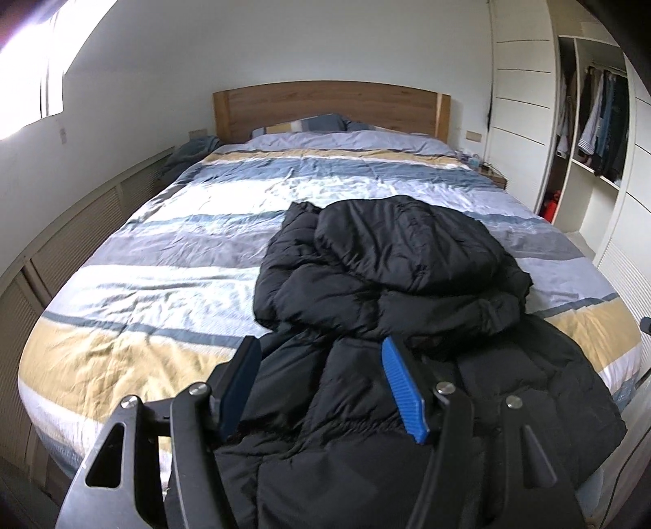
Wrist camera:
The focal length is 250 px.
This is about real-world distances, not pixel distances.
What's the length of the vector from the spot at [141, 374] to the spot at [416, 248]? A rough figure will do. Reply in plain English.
About 17 in, straight-line.

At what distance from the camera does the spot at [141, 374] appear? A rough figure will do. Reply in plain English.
Depth: 11 in.

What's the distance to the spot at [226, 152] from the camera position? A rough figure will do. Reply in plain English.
53 in.

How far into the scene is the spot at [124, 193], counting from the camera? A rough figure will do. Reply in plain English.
Somewhere near 45 in.

